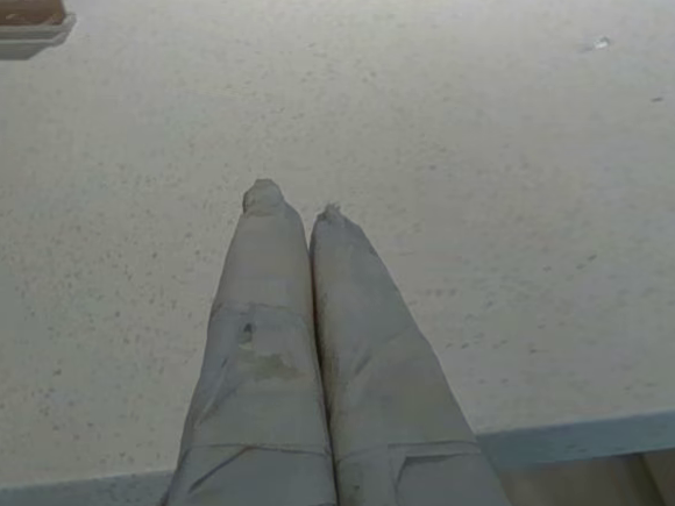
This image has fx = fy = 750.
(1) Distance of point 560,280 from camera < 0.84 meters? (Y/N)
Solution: Y.
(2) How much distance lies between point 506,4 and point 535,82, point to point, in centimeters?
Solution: 10.5 centimeters.
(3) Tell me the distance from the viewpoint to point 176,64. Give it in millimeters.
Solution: 585 millimeters.
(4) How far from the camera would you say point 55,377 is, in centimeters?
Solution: 38.3 centimeters.
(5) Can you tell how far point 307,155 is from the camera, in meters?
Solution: 0.503 meters.
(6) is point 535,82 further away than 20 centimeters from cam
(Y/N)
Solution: Y.
